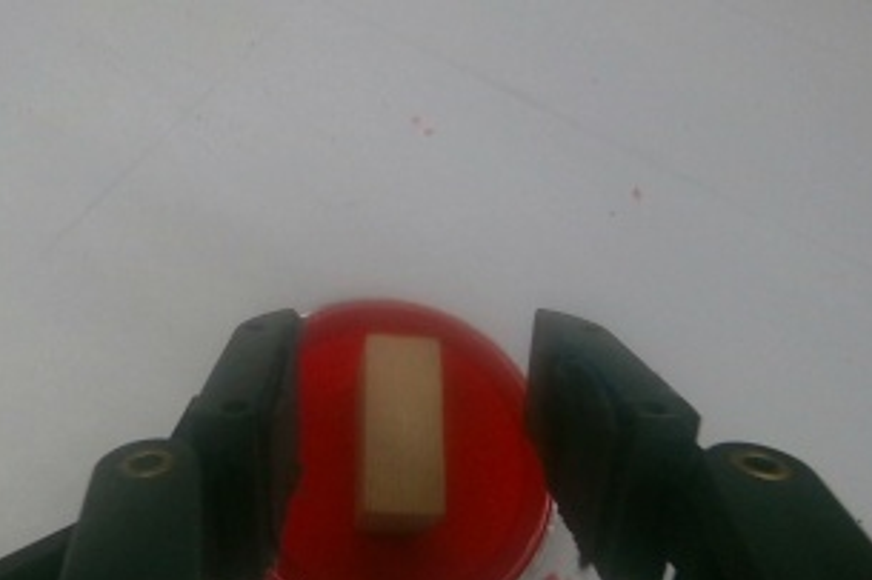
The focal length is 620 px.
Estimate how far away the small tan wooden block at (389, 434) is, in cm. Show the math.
Actual size ≈ 1.5 cm
Opposite edges: (361, 434), (441, 434)
Size in the image = 441 - 361 = 80 px
Distance from the camera = focal length · actual size / size in the image = 620 · 1.5 / 80 = 11.6 cm
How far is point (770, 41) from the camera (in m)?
0.248
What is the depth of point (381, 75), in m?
0.211
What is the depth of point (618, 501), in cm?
7.7
